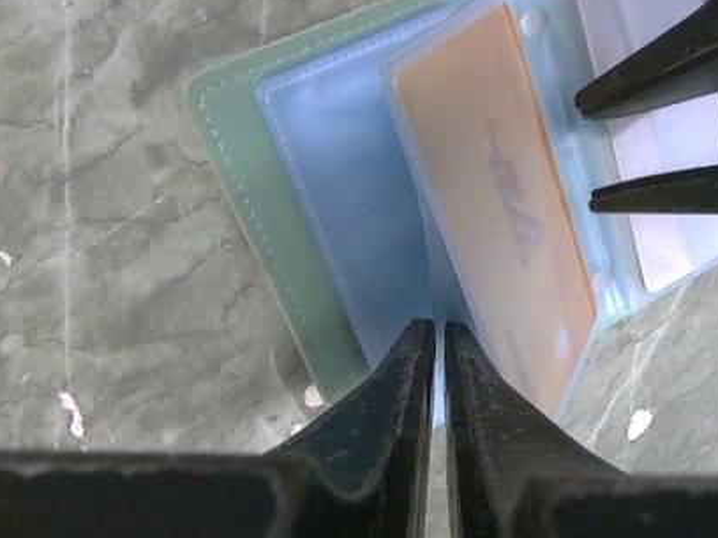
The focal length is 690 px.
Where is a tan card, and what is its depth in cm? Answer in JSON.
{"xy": [468, 96], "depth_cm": 14.6}
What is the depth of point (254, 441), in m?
0.160
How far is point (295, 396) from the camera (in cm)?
16.2
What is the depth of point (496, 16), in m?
0.148
